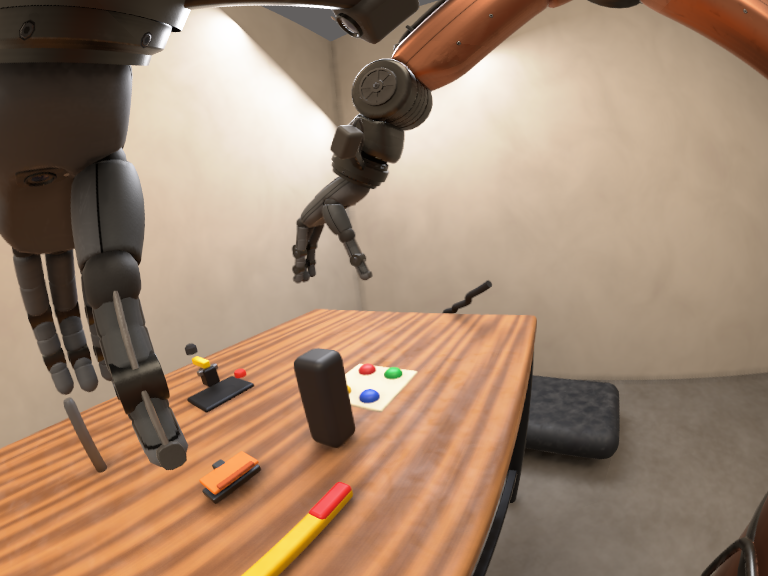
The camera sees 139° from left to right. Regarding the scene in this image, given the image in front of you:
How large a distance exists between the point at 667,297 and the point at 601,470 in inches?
41.70

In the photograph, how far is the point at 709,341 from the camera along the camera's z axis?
3.816 ft

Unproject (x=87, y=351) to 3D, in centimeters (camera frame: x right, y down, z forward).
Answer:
(-14.9, 3.2, 10.7)

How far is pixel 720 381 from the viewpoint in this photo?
3.578 ft

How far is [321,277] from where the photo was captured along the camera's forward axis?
1.933 m

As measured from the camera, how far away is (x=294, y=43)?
159.6 centimetres

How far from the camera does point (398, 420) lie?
0.453m

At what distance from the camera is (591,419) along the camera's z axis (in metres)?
1.006

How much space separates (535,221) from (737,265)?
4.471ft

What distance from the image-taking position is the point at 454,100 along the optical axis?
1646 millimetres

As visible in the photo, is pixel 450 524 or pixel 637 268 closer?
pixel 450 524

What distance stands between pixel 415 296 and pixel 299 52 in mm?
1845

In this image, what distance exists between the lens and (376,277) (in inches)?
86.57

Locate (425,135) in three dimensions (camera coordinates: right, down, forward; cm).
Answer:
(25.6, -94.1, 179.1)

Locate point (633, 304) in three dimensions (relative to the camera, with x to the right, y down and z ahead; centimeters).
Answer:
(141.6, 9.4, 141.0)

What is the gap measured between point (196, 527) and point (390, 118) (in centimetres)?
49.1

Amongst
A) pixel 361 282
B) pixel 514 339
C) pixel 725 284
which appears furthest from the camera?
pixel 361 282

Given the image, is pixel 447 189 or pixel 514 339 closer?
pixel 514 339

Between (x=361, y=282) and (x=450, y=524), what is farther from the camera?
(x=361, y=282)

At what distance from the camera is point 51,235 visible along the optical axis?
70 millimetres

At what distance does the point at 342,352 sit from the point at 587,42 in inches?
80.52

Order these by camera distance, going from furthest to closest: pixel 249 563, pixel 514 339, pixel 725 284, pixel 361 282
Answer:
pixel 361 282 > pixel 725 284 > pixel 514 339 > pixel 249 563

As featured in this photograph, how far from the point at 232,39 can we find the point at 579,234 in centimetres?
218.0
